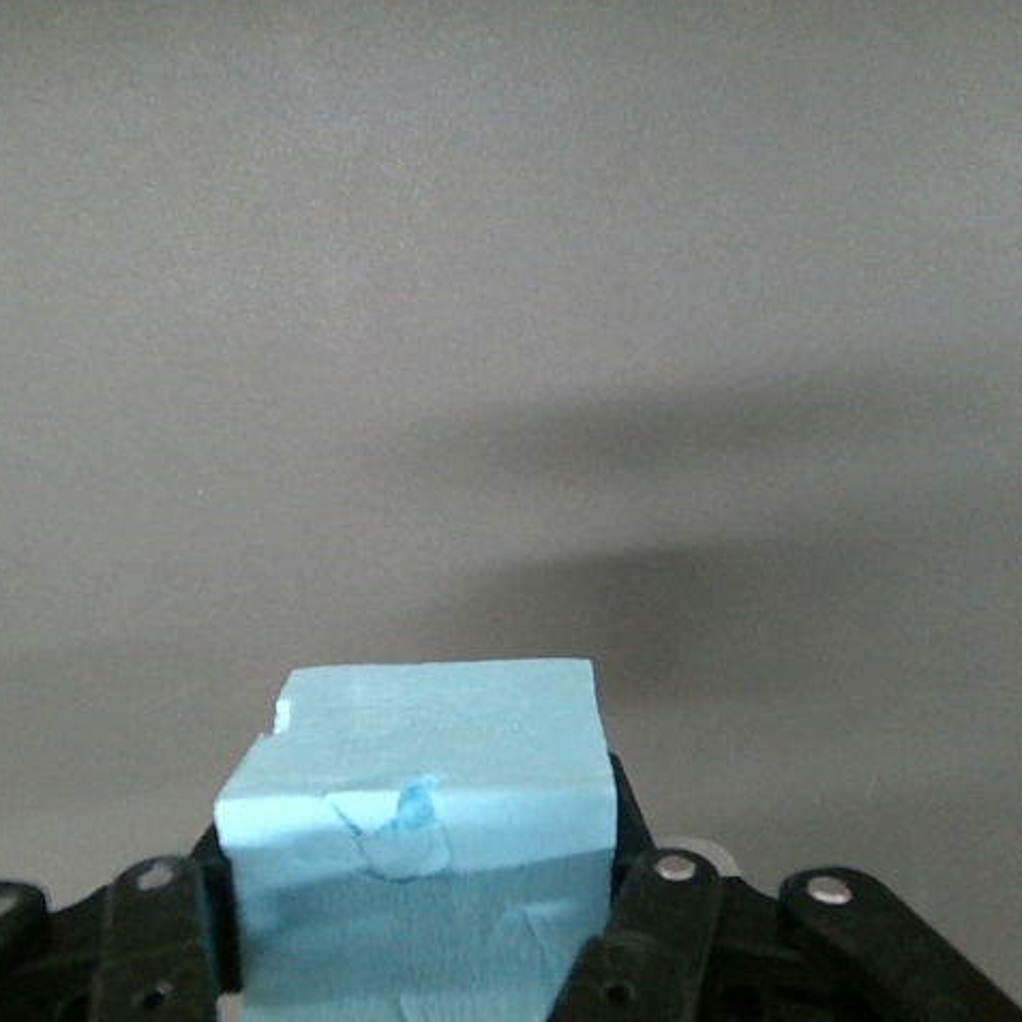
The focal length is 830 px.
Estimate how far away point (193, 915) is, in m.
0.106
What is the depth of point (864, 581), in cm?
34.1
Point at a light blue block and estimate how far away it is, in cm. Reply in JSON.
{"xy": [416, 828], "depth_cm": 11.9}
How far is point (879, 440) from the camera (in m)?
0.327
